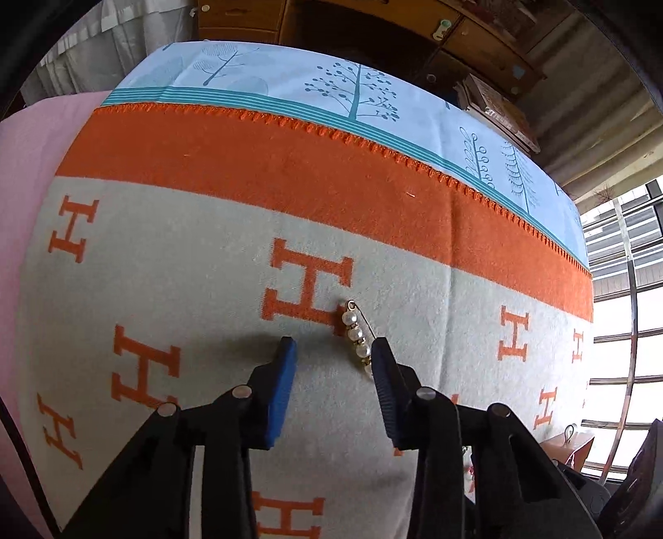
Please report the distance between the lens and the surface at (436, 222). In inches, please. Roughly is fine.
Approx. 7 in.

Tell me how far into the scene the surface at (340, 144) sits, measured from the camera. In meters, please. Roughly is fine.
Approx. 0.16 m.

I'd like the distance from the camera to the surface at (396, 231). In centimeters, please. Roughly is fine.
Approx. 16 cm.

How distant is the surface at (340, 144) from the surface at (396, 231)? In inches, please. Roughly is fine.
Approx. 3 in.

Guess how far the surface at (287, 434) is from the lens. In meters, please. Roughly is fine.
Approx. 0.12 m.

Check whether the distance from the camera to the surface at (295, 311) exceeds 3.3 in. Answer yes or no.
Yes.

